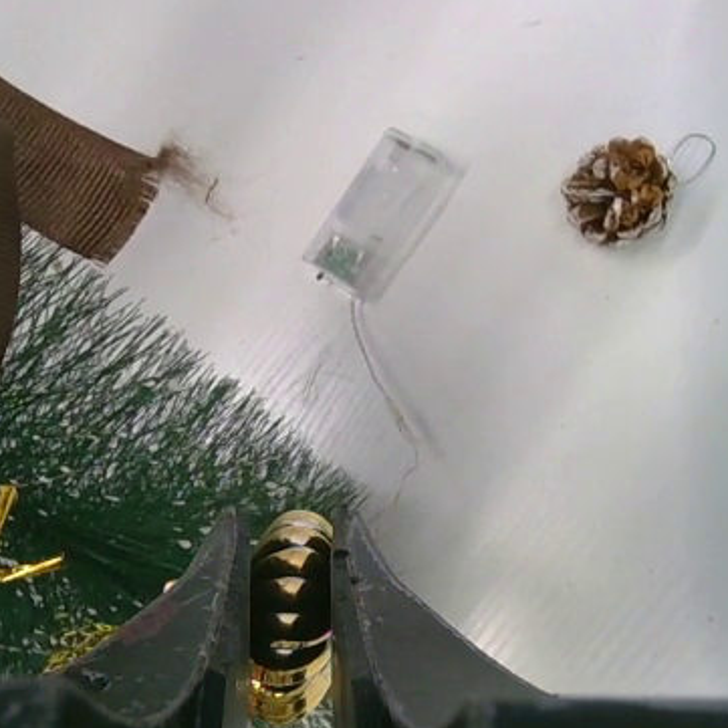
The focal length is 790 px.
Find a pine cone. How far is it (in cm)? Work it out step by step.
Position in the image: (622, 184)
Edge pixels: (596, 147), (640, 236)
Span in pixels = √((640 - 596)² + (236 - 147)²) = 99 px
Real span ≈ 4.1 cm
Depth = focal length · real span / span in pixels = 790 · 4.1 / 99 = 32.7 cm
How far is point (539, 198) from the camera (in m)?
0.360
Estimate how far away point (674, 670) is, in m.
0.306
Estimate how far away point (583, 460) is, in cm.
33.2
